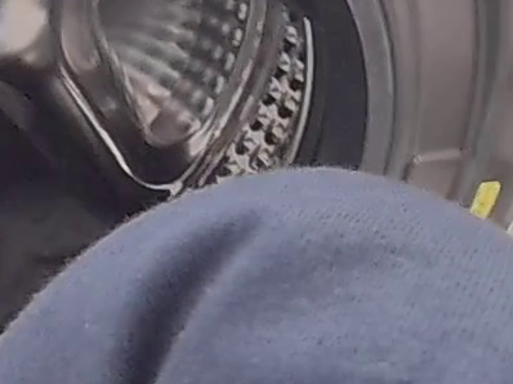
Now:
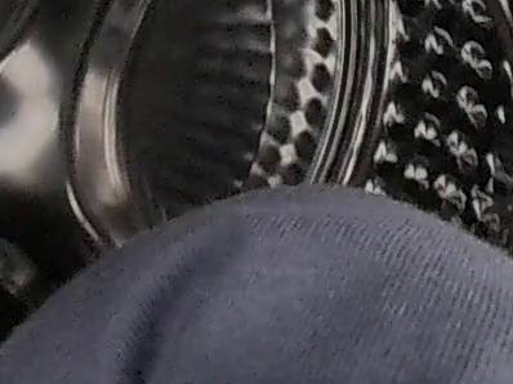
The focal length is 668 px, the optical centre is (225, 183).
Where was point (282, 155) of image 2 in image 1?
[208, 42]
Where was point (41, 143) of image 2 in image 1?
[38, 31]
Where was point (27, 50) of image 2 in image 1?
out of view
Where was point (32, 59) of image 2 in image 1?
out of view
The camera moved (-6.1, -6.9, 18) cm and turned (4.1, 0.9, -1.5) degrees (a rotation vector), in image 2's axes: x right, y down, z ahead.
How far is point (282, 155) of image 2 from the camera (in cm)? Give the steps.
Same point in image 1: (208, 42)
Lens distortion: small
Corrected for the turn = (208, 42) rotated by (-4.1, -0.9, 1.5) degrees = (201, 91)
Parallax in x = 201 - 282 = -81 px
Pixels from centre = 201 - 225 = -24 px
Depth = (focal length × move right - pixels from centre × move ahead) / parallax = (668 × (-6.1) - (-24) × 18) / (-81) = (-4074.8 - (-432)) / (-81) = -3642.8 / (-81) = 45.0 cm
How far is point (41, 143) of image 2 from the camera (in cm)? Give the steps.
Same point in image 1: (38, 31)
Lens distortion: too large to triangulate
Depth by eye ≈ 34.4 cm
